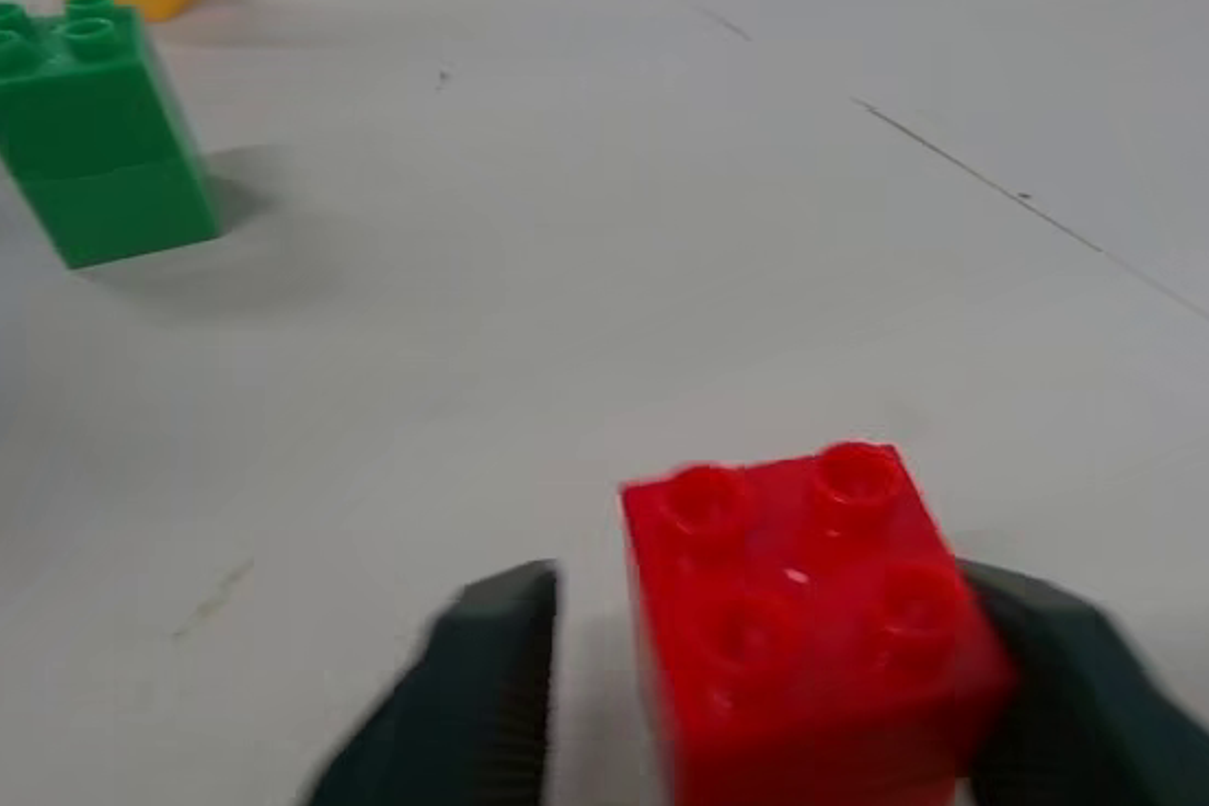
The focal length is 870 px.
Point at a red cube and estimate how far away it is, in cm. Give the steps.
Location: (813, 651)
Edge pixels: (658, 683), (994, 634)
Apparent size = √((994 − 658)² + (683 − 634)²) = 340 px
Physical size ≈ 3.2 cm
Distance from the camera = focal length × physical size / apparent size = 870 × 3.2 / 340 = 8.2 cm
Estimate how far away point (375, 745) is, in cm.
6.8
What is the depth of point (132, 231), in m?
0.176
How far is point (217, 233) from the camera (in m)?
0.182
